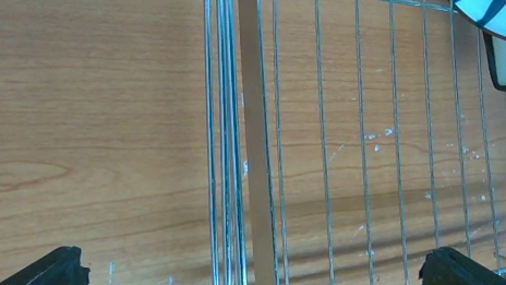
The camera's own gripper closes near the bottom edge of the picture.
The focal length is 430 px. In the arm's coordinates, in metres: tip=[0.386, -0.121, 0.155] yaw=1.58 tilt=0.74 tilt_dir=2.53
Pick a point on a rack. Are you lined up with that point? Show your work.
Rack: at (373, 167)
Where the gripper would land if lowered vertically: (127, 225)
Offset right in the image ≈ 0.167 m
Offset up in the image ≈ 0.031 m
Image right, in the arm's axes = (cos(yaw), sin(yaw)) = (cos(1.58), sin(1.58)) = (-0.009, 1.000)
Image up, in the arm's axes = (-sin(yaw), cos(yaw)) = (-1.000, -0.009)
Move = offset right × image right + offset up × image up = 0.167 × (-0.009, 1.000) + 0.031 × (-1.000, -0.009) = (-0.033, 0.167) m
Target = tip + move = (0.386, -0.121) + (-0.033, 0.167) = (0.353, 0.046) m
Length of the move = √((-0.033)² + 0.167²) = 0.170 m
Lined up (within 0.02 m)? 0.170 ≥ 0.02, so no
